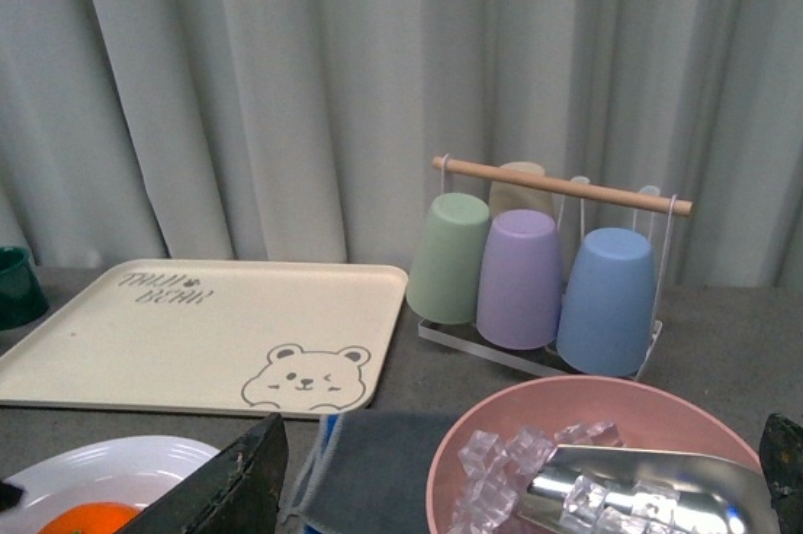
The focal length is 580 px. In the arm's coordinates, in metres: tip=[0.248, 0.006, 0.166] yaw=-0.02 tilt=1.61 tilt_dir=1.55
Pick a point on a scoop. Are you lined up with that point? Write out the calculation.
Scoop: at (723, 495)
Where the gripper would land, going straight down: below the image
Offset right in the image ≈ 0.130 m
Offset up in the image ≈ 0.151 m
Image right, in the arm's axes = (cos(yaw), sin(yaw)) = (cos(-0.02), sin(-0.02)) = (1.000, -0.020)
Image up, in the arm's axes = (-sin(yaw), cos(yaw)) = (0.020, 1.000)
Move = offset right * image right + offset up * image up = 0.130 * (1.000, -0.020) + 0.151 * (0.020, 1.000) = (0.133, 0.148) m
Goal = tip + move = (0.248, 0.006) + (0.133, 0.148) = (0.381, 0.154) m
Length of the move = sqrt(0.133^2 + 0.148^2) = 0.199 m
Lined up (within 0.02 m)? 0.199 >= 0.02, so no
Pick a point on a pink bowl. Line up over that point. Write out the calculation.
Pink bowl: at (649, 417)
Where the gripper would land, going straight down: below the image
Offset right in the image ≈ 0.113 m
Offset up in the image ≈ 0.232 m
Image right, in the arm's axes = (cos(yaw), sin(yaw)) = (cos(-0.02), sin(-0.02)) = (1.000, -0.020)
Image up, in the arm's axes = (-sin(yaw), cos(yaw)) = (0.020, 1.000)
Move = offset right * image right + offset up * image up = 0.113 * (1.000, -0.020) + 0.232 * (0.020, 1.000) = (0.118, 0.230) m
Goal = tip + move = (0.248, 0.006) + (0.118, 0.230) = (0.366, 0.236) m
Length of the move = sqrt(0.118^2 + 0.230^2) = 0.259 m
Lined up to begin with (within 0.02 m)? 0.259 >= 0.02, so no
